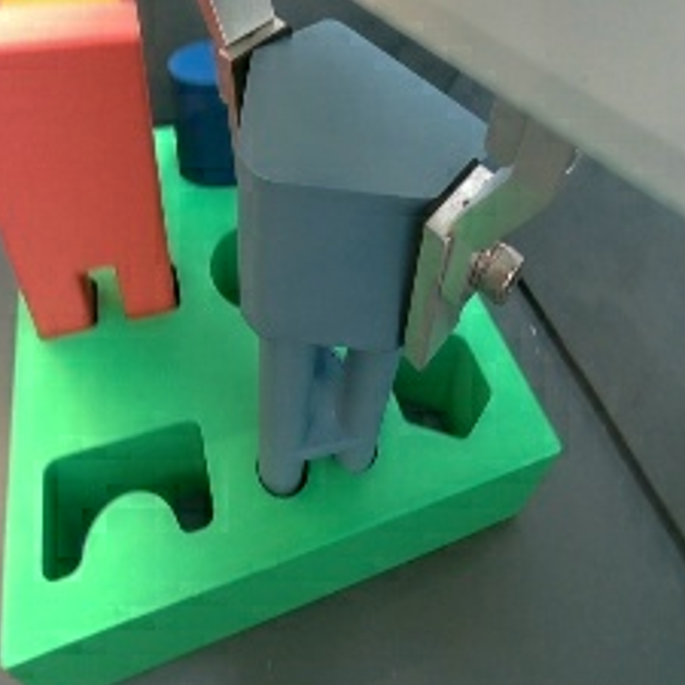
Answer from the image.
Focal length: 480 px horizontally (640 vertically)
### Q: distance between the point at (92, 153) and the point at (665, 357)? I need it in meters.
0.309 m

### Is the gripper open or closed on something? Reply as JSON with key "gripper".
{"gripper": "closed on something"}

### What distance is there between the board seen at (272, 558) and the point at (226, 202)? I need it in meters.
0.163 m

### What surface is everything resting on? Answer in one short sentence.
Everything is on a dark grey, flat surface with a thin seam.

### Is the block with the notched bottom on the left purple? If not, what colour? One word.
Red

### how much behind the board seen at (272, 558) is the point at (172, 318)
I need it in meters.
0.050 m

### Would the point at (92, 153) be farther from the viewpoint than the point at (519, 564)? Return a boolean.
False

